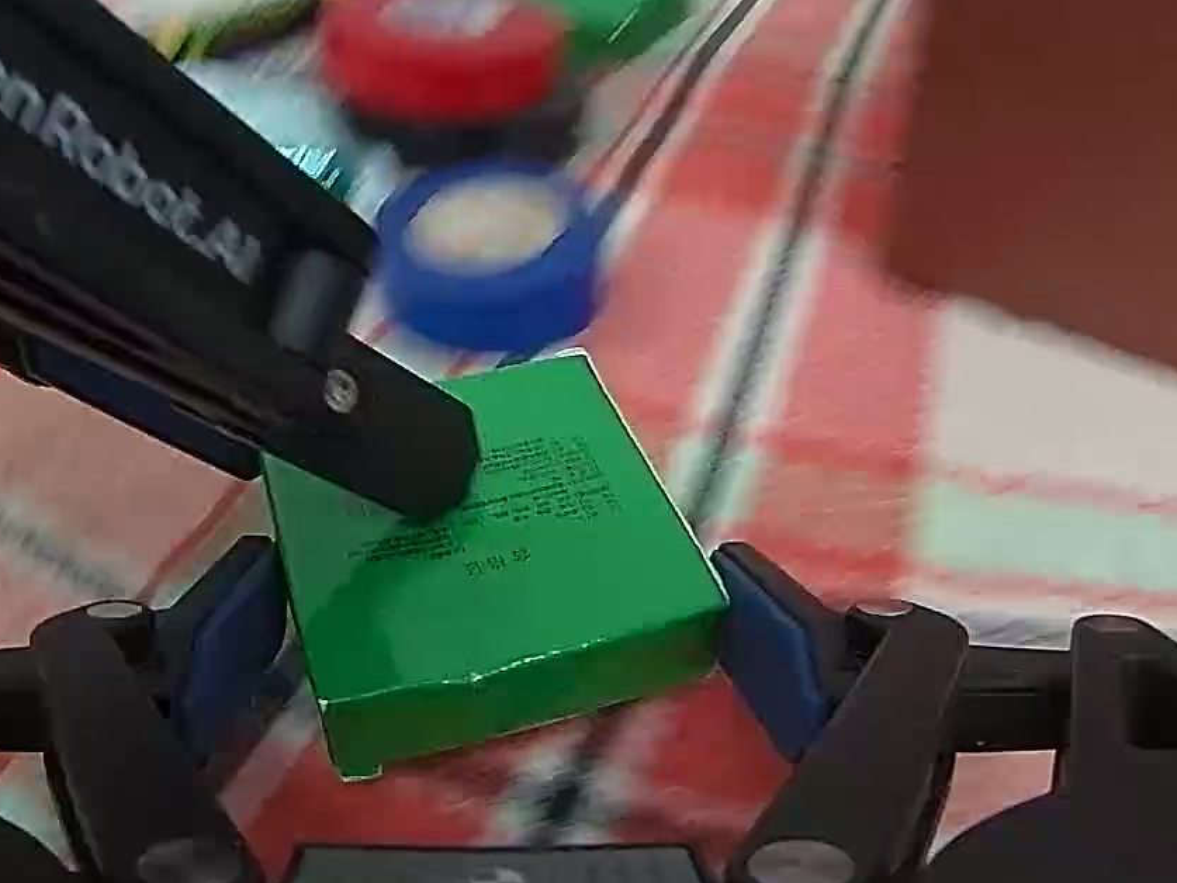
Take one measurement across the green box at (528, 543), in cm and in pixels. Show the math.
Actual size ≈ 5.0 cm
Edge pixels: (295, 612), (671, 501)
Apparent size = sqrt((671 - 295)^2 + (612 - 501)^2) = 392 px
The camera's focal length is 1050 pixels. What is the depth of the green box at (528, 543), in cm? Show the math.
Distance from the camera = focal length * actual size / apparent size = 1050 * 5.0 / 392 = 13.4 cm
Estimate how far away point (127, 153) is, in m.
0.084
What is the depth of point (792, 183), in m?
0.281
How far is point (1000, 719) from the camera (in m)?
0.084
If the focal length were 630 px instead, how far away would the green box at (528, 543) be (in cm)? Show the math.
Distance from the camera = focal length * actual size / apparent size = 630 * 5.0 / 392 = 8.0 cm
